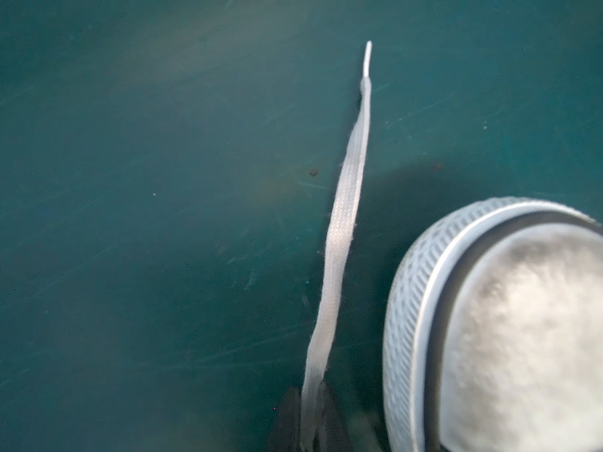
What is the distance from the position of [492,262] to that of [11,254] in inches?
7.07

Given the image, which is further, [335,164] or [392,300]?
[335,164]

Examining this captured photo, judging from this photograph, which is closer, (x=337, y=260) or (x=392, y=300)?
(x=392, y=300)

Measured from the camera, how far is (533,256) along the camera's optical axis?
61mm

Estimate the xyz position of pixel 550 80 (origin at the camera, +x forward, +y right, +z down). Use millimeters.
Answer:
(106, 103, -56)

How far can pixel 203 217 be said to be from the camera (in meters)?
0.11

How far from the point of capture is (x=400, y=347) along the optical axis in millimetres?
70

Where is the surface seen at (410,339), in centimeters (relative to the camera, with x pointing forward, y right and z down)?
(6.6, 3.0, 2.9)

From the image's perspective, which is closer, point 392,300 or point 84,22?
point 392,300

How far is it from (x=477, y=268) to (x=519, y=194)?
0.198 ft

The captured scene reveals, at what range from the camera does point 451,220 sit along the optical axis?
7.6 centimetres

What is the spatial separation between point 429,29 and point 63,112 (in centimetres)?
16.6

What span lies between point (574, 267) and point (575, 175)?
2.53 inches

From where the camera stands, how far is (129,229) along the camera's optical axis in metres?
0.11

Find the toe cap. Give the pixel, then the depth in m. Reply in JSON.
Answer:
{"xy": [537, 332], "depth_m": 0.056}

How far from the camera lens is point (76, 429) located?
0.10 m

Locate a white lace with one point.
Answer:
(341,234)

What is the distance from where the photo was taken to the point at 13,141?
120 millimetres

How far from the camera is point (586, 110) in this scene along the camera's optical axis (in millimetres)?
103
